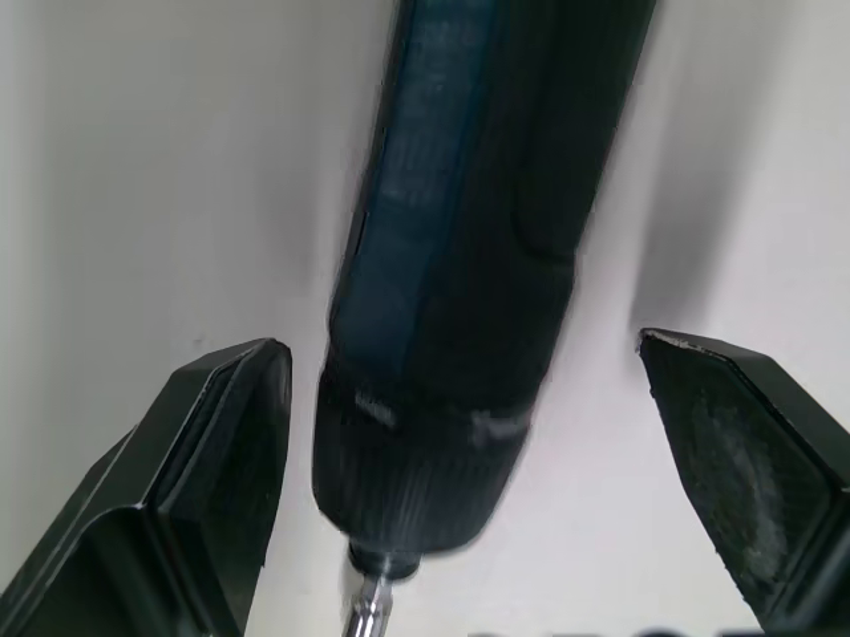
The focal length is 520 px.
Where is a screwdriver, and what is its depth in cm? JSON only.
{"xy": [502, 202], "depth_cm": 7.1}
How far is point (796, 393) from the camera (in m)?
0.067
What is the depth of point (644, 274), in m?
0.100
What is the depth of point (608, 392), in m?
0.104
